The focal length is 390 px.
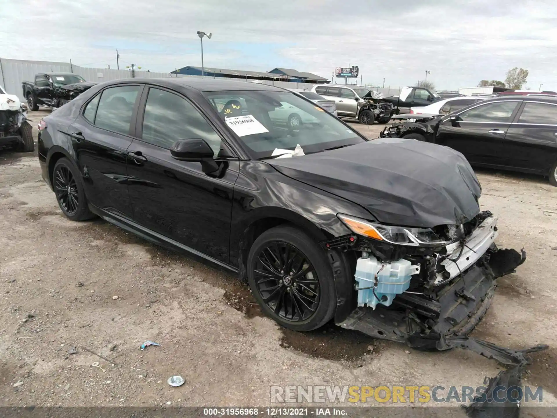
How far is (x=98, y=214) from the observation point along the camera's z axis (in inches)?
167

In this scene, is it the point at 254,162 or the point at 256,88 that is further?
the point at 256,88

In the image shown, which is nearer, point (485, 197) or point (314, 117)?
point (314, 117)

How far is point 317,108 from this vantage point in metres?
3.99

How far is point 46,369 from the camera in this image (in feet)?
7.98

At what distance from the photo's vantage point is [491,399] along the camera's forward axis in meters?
2.10

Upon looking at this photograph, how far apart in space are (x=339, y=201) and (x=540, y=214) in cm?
453

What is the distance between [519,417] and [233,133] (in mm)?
2511

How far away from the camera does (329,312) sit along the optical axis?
250 centimetres

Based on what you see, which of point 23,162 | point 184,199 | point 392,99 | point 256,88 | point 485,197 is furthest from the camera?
point 392,99

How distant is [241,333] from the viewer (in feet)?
9.15

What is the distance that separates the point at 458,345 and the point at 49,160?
184 inches

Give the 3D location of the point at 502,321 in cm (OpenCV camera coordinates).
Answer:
(170, 85, 298)

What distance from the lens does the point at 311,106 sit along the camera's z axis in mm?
3938

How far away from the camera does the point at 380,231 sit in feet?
7.39

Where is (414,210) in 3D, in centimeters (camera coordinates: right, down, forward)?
(82, 1, 235)

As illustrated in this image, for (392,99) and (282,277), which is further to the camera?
(392,99)

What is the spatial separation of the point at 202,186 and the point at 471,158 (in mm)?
6646

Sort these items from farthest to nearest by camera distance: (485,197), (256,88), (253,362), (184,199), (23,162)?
(23,162) > (485,197) > (256,88) > (184,199) > (253,362)

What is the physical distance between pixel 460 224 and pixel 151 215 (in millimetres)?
2517

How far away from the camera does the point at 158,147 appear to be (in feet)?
10.9

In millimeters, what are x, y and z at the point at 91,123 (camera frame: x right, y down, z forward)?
(-1956, -896, 4086)

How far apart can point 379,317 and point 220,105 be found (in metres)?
2.00
